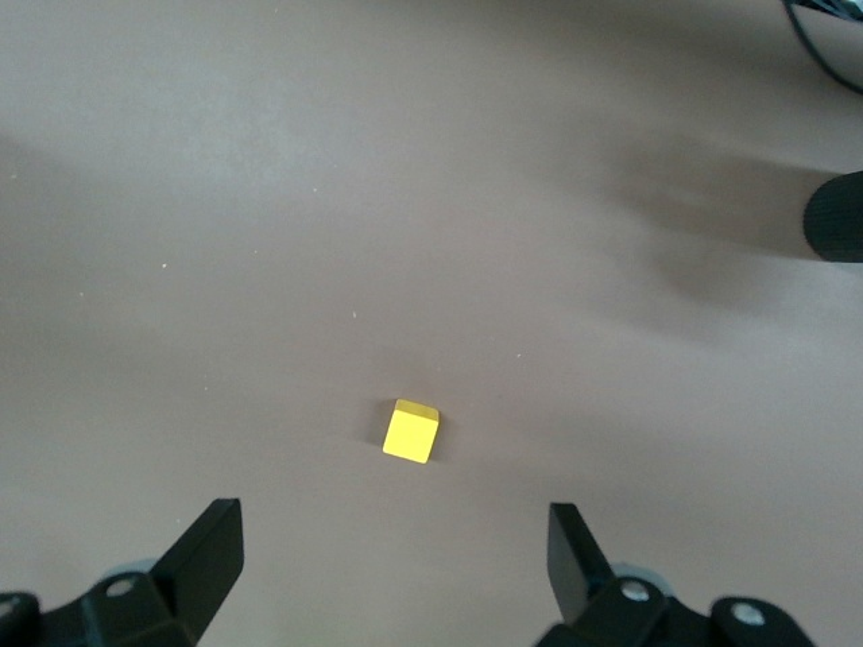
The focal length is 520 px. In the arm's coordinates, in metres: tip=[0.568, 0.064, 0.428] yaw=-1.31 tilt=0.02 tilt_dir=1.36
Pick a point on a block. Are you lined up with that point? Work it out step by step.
Block: at (411, 432)
Where the gripper would land: (428, 337)
Gap right in the image ≈ -0.019 m
Gap up in the image ≈ -0.096 m
Image right, in the arm's axes = (cos(yaw), sin(yaw)) = (cos(-1.31), sin(-1.31)) = (0.258, -0.966)
Image up, in the arm's axes = (-sin(yaw), cos(yaw)) = (0.966, 0.258)
Move = gap right · image right + gap up · image up = -0.019 · (0.258, -0.966) + (-0.096) · (0.966, 0.258) = (-0.098, -0.006) m
Target = tip + move = (0.568, 0.064) + (-0.098, -0.006) = (0.470, 0.058) m
Length of the move = √((-0.098)² + (-0.006)²) = 0.098 m
Lined up (within 0.02 m)? 0.098 ≥ 0.02, so no
